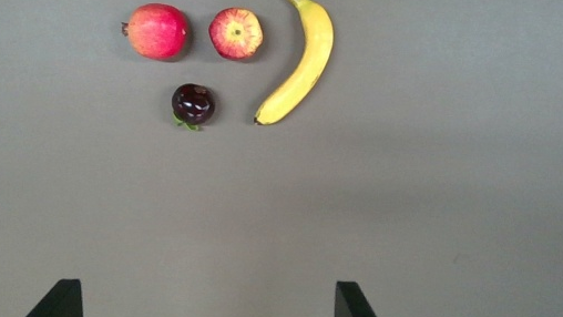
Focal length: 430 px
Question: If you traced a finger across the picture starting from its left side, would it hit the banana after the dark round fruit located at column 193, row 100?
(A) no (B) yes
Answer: B

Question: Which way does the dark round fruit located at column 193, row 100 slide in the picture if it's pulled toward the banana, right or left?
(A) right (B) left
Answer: A

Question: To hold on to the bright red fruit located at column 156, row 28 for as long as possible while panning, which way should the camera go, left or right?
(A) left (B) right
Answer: A

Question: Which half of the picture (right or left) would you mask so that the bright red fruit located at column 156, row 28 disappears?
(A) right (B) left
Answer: B

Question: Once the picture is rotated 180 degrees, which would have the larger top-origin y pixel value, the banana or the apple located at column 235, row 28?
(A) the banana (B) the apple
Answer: B

